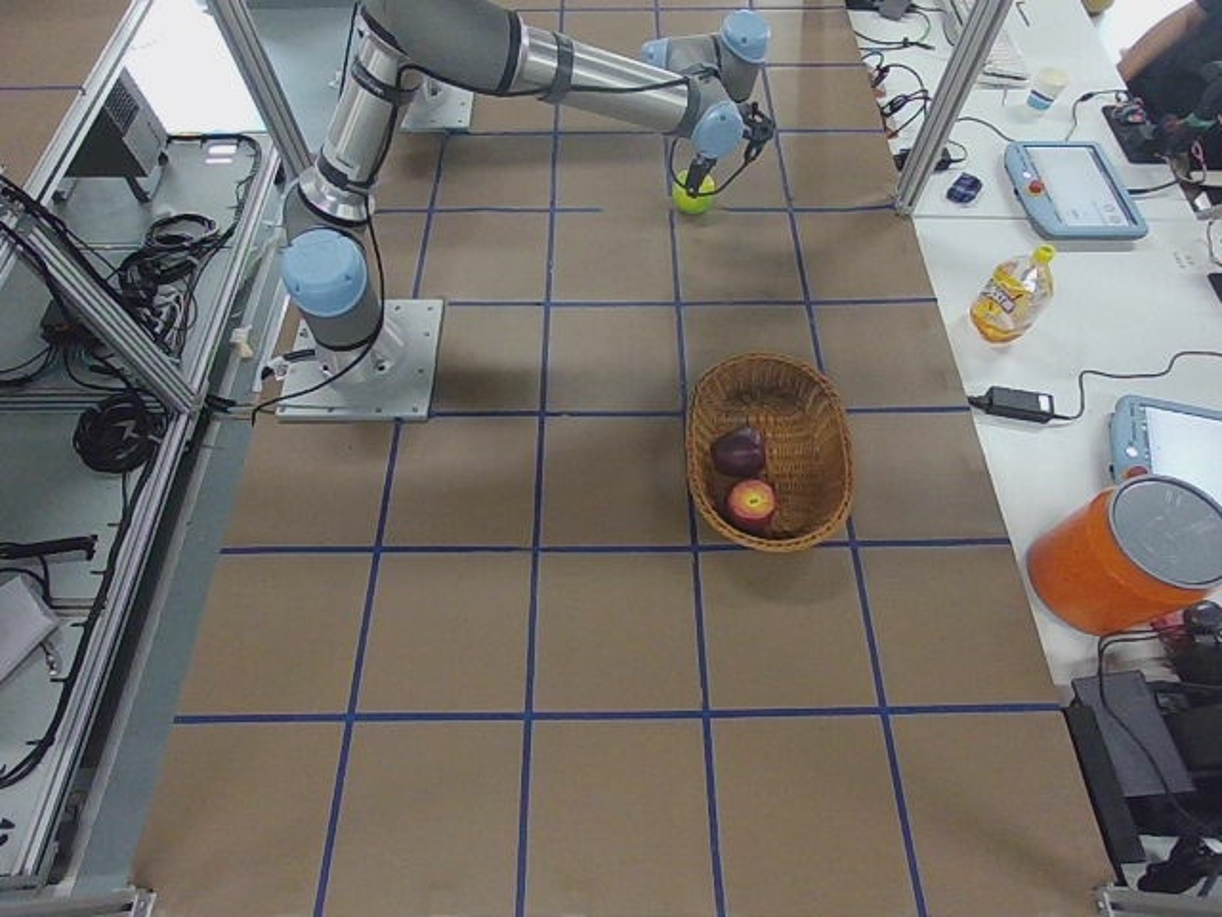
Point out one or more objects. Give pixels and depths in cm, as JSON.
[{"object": "red apple", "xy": [753, 503], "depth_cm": 100.9}, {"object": "dark blue pouch", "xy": [967, 188], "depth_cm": 152.1}, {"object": "black cable bundle", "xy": [121, 432], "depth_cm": 199.0}, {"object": "black power adapter", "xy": [1024, 405], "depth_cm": 125.6}, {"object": "aluminium frame left rail", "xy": [92, 293], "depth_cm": 158.7}, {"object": "orange juice bottle", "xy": [1018, 289], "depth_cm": 126.1}]
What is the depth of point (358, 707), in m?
0.953
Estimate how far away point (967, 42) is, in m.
1.137
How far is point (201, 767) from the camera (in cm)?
91.4
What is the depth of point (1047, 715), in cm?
93.7
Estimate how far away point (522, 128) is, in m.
1.550
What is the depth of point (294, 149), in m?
1.264
